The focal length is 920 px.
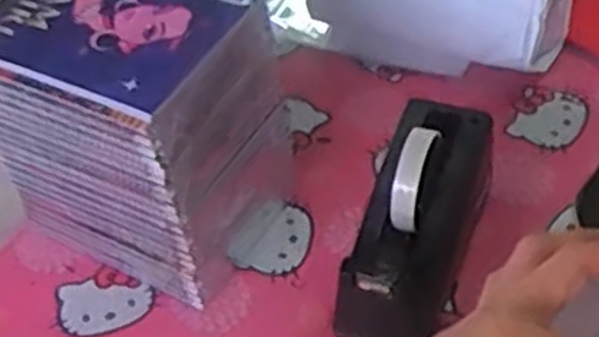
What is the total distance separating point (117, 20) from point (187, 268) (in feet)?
0.673

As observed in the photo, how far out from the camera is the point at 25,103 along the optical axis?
2.282 feet

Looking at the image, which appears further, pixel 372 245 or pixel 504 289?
pixel 372 245

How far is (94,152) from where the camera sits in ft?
2.328

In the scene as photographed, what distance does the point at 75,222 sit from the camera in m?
0.826

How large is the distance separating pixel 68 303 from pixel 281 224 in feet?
0.655

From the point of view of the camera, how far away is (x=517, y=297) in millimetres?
403

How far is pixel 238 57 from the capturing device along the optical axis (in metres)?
0.706

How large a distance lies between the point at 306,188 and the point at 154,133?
0.875ft

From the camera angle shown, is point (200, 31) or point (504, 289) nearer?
point (504, 289)

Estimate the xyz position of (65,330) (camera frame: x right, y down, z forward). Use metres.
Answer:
(-0.201, 0.140, 0.803)

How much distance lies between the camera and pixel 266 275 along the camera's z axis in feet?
2.665

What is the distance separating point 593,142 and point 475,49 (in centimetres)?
15.2

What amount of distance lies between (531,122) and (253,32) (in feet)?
1.082

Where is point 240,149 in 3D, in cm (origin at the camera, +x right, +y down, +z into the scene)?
(-4.9, -1.6, 76.6)

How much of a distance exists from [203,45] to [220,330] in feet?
0.817

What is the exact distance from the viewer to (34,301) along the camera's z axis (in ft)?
2.712

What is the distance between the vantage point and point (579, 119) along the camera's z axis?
89.8cm

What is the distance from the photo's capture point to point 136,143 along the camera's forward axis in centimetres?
64.5

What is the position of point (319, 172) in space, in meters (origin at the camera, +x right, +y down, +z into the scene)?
(0.019, 0.004, 0.892)
